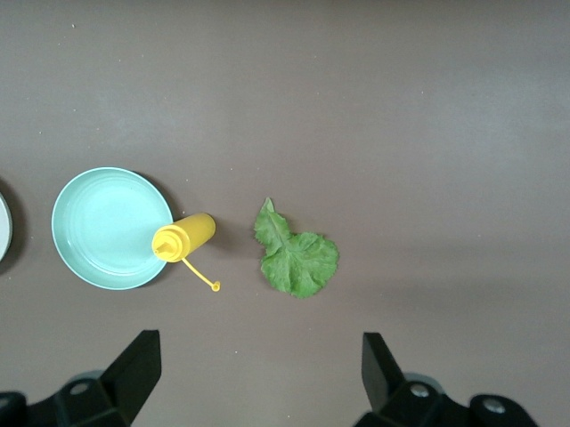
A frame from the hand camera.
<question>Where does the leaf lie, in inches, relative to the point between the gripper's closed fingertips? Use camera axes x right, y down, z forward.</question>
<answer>[1.2, 0.7, 15.5]</answer>
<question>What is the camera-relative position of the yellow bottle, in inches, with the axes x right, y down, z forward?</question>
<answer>[-5.2, 1.2, 16.3]</answer>
